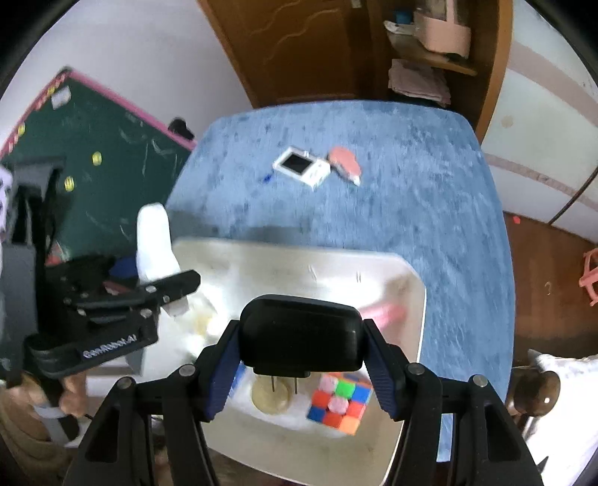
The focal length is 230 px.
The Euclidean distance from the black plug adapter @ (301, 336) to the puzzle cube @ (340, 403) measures 6 inches.
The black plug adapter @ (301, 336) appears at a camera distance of 4 inches.
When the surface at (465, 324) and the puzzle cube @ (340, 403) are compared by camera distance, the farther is the surface at (465, 324).
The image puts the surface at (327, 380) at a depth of 8 inches.
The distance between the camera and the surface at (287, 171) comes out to 14 inches.
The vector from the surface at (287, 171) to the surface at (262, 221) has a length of 4 inches.
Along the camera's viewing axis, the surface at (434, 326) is 10 inches out.
